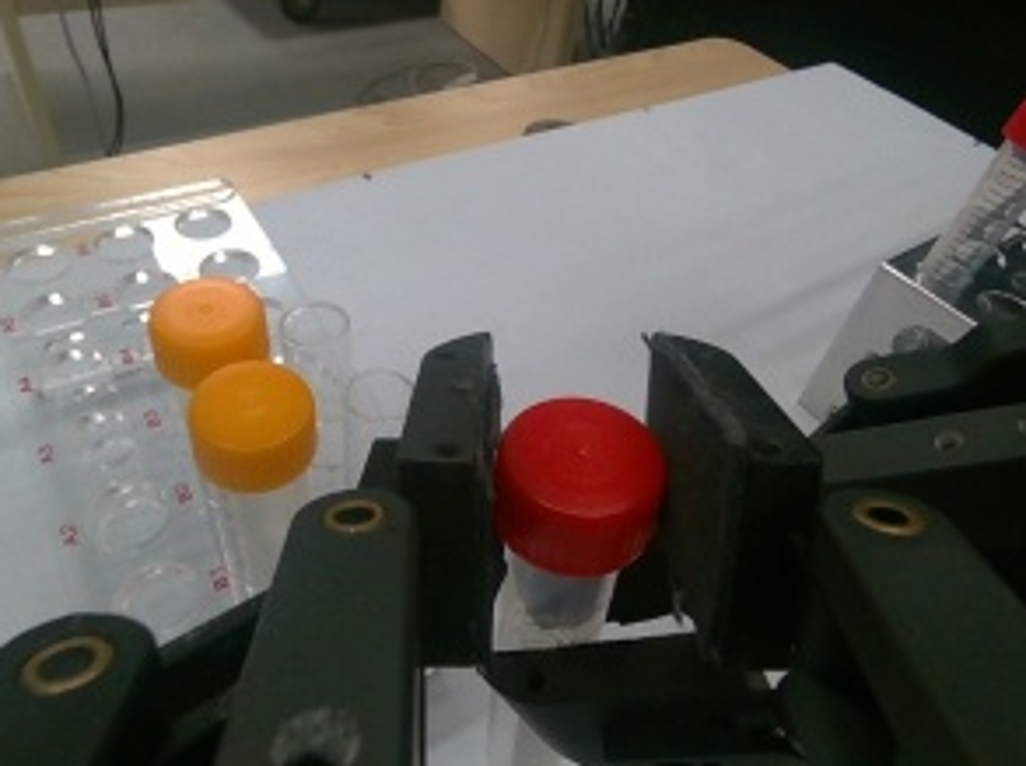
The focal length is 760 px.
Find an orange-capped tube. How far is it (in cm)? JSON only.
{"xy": [208, 316], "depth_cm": 13.8}
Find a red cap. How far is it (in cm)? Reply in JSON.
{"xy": [579, 466], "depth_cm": 9.7}
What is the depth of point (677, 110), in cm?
48.9
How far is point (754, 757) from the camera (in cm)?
9.9
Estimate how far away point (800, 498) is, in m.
0.076
